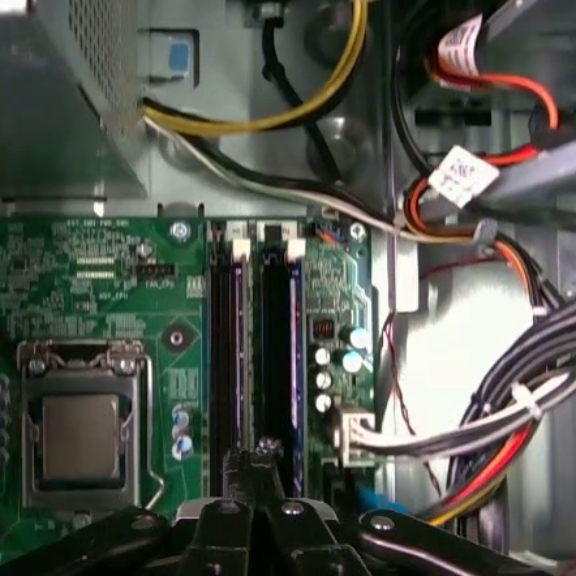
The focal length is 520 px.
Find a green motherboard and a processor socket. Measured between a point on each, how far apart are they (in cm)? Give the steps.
Green motherboard: pixel (103, 297), depth ≈ 21.0 cm
Processor socket: pixel (82, 434), depth ≈ 20.1 cm
Gap in the image plane ≈ 5.3 cm
Depth gap = 21.0 - 20.1 = 0.9 cm
Total distance = √(gap in the image plane² + depth gap²) = √(5.3² + 0.9²) = 5.4 cm
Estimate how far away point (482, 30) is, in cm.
16.0
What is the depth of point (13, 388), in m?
0.206
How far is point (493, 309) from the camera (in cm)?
23.0
